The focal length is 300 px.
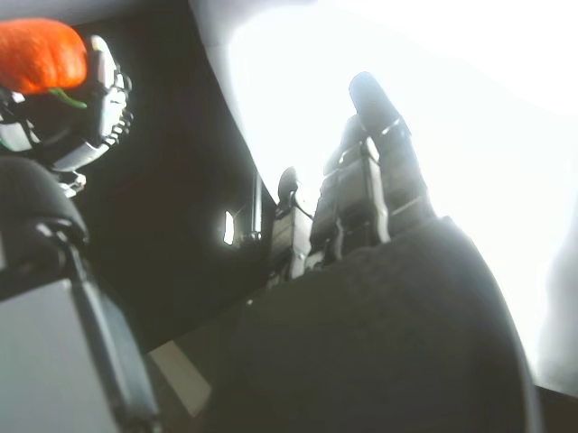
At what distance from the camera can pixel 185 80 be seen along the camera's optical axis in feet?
2.23

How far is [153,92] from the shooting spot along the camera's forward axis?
678 mm

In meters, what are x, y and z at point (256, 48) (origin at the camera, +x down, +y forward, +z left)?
(-0.316, 0.515, 0.092)

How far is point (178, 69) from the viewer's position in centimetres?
66.5

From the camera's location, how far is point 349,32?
1.310ft

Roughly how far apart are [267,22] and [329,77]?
0.14 m

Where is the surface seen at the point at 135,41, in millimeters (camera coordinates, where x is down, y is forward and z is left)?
(-398, 616, 363)

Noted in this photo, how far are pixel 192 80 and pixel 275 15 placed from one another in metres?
0.31

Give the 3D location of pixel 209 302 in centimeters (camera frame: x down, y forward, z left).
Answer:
(27.1, 111.0, 37.3)

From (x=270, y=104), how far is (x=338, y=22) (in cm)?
19.9

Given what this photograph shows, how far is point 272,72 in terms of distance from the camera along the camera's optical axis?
51.8cm

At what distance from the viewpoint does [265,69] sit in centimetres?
52.6

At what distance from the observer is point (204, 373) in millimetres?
2033

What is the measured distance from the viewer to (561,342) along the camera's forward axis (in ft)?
1.45

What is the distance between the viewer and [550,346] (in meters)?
0.46
